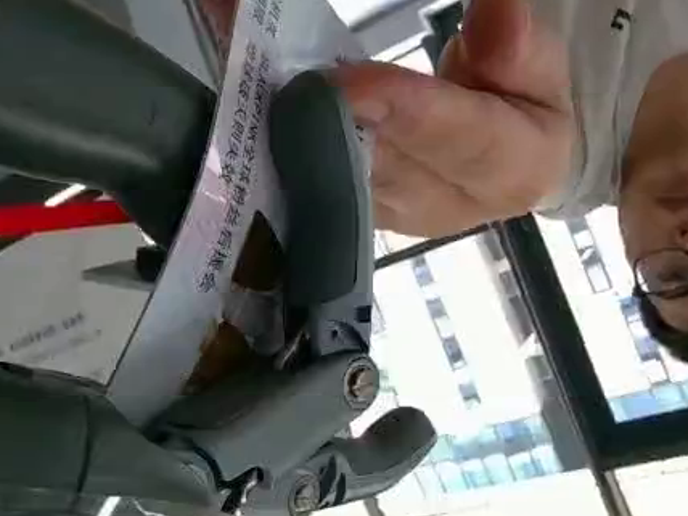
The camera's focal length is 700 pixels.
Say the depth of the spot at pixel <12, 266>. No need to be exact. Approximately 3.7 meters.
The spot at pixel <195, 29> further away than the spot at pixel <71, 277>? Nope.
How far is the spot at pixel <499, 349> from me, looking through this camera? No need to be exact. Approximately 3.8 meters.
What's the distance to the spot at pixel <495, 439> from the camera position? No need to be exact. Approximately 3.9 meters.
